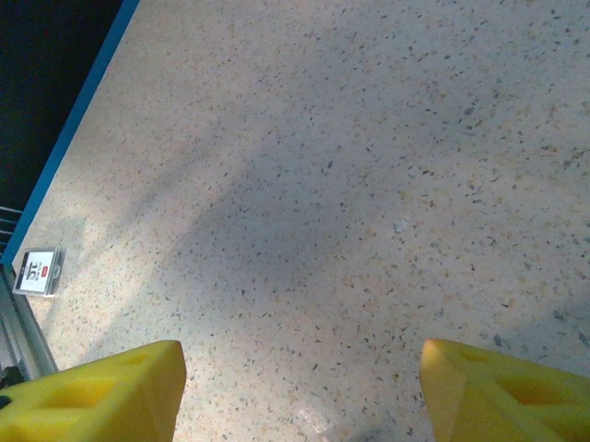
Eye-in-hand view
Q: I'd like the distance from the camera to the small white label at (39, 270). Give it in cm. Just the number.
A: 41.2
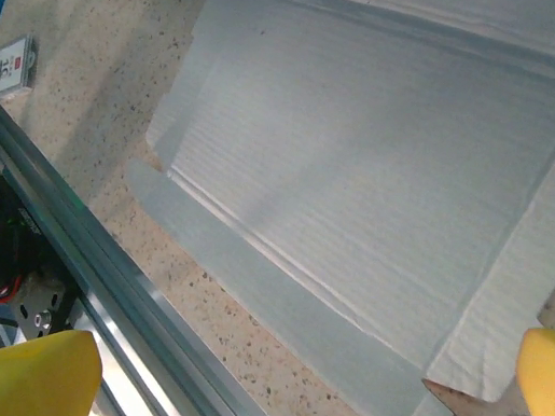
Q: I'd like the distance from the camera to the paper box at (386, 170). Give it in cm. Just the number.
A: 18.4
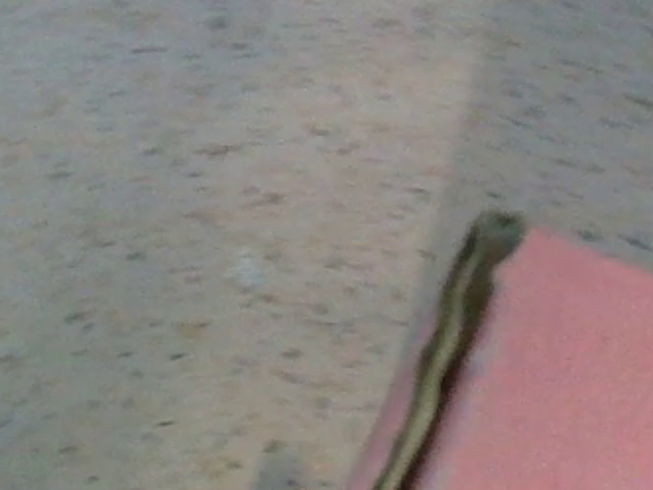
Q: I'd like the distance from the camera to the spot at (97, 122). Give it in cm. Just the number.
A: 19.6
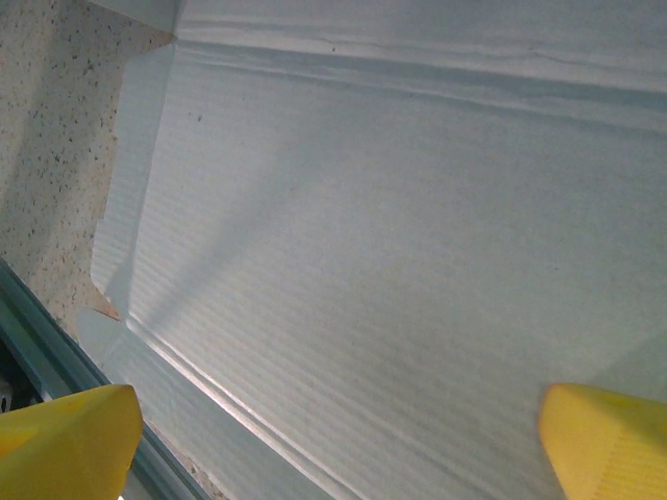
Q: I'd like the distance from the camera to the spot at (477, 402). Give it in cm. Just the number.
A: 10.4
